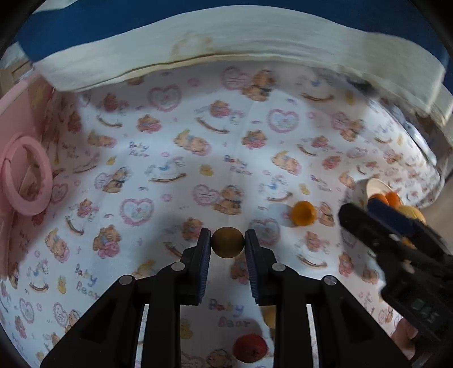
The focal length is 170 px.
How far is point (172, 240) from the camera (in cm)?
14.7
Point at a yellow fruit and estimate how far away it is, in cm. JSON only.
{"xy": [269, 316], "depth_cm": 10.9}
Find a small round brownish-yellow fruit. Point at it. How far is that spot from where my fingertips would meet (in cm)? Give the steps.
Where the fingertips would meet: pixel (225, 234), depth ≈ 13.1 cm
Small round brownish-yellow fruit: pixel (228, 242), depth ≈ 11.5 cm
Forward = object depth - fingertip depth = 11.5 - 13.1 = -1.6 cm
Right of the fingertips ≈ 0.2 cm
Down from the fingertips ≈ 0.2 cm
Total distance = √(forward² + right² + down²) = √((-1.6)² + 0.2² + 0.2²) = 1.6 cm
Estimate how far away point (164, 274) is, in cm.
7.1
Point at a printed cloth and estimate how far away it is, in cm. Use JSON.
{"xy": [175, 158], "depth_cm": 20.4}
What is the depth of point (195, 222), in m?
0.162
